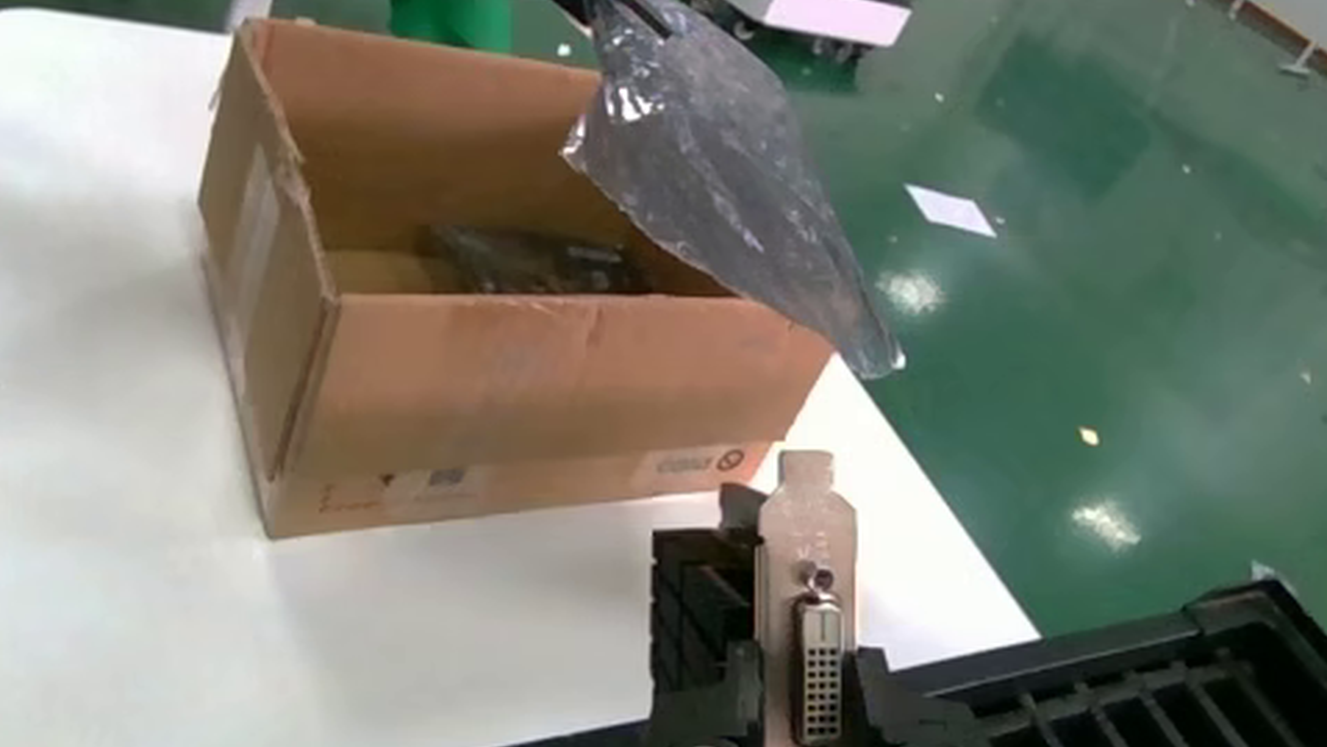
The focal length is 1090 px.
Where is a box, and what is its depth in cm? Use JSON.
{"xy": [398, 401], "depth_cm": 52.3}
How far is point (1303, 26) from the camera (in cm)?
638.3
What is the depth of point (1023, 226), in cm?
322.3
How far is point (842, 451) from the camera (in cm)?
80.2
